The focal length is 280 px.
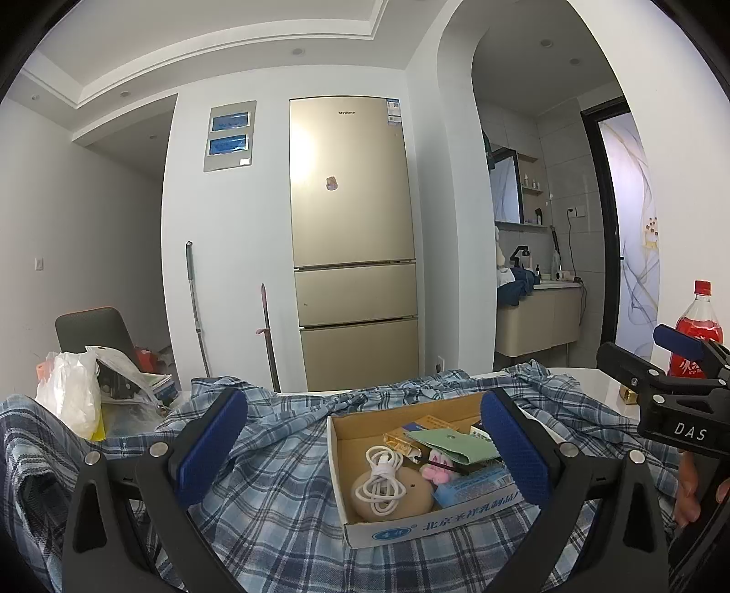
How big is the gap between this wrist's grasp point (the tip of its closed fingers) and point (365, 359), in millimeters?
1112

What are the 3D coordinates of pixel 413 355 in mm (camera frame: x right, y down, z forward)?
(219, 216, 1261)

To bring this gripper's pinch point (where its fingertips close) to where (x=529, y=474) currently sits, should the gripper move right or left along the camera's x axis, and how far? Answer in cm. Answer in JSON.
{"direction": "right", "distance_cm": 5.0}

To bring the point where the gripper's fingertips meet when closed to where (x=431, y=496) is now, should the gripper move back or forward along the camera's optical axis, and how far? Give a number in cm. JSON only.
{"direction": "forward", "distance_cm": 8.5}

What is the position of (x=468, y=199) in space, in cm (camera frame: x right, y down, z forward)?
(52.8, -55.4, 129.3)

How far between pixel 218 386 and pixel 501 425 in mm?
450

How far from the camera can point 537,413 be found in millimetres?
336

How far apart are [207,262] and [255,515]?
163.0 cm

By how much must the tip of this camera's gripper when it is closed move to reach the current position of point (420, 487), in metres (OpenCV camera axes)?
(0.054, 0.140, 0.097)

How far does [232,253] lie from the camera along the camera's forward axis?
1.527 metres

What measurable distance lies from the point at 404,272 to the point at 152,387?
1030 mm

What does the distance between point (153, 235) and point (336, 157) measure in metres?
3.046

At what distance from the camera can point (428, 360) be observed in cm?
179.9

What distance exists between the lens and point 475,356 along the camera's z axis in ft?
4.666

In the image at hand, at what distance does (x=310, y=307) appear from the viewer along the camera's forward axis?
1.159 metres

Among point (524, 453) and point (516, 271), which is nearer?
point (524, 453)

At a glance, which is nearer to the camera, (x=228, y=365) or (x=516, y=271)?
(x=516, y=271)

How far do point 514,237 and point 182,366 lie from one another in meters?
2.510

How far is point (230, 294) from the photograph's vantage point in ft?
5.111

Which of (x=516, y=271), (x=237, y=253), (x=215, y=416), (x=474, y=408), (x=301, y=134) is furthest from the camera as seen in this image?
(x=237, y=253)

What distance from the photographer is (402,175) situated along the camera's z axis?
1.141 metres

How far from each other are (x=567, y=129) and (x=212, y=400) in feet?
8.689

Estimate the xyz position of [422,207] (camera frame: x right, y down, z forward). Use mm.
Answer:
(363, -639, 1680)

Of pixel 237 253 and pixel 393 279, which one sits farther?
pixel 237 253

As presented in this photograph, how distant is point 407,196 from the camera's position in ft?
3.802

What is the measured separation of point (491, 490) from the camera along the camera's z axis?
0.194 meters

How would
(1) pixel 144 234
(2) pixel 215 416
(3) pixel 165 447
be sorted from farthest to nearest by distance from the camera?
(1) pixel 144 234, (2) pixel 215 416, (3) pixel 165 447
